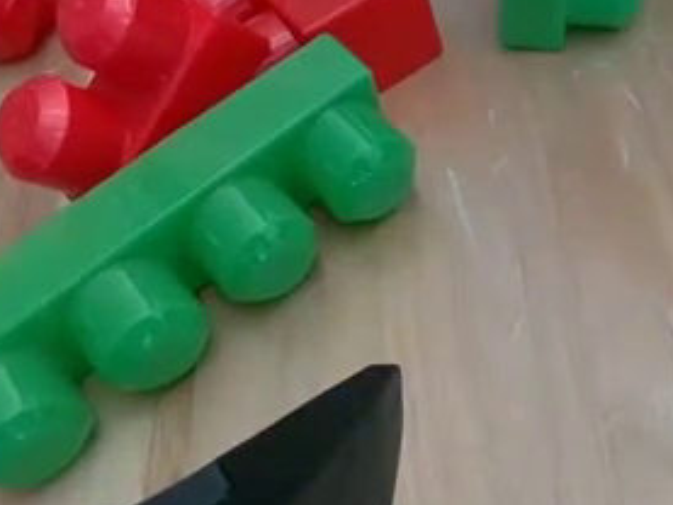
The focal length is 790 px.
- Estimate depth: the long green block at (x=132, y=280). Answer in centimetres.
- About 19.1 cm
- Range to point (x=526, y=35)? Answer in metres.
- About 0.226 m
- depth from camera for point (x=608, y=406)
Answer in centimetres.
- About 16.3 cm
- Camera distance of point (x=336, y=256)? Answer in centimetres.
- About 21.0 cm
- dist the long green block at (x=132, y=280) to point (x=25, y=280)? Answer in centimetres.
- About 2.3 cm
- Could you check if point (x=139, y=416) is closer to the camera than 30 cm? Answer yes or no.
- Yes
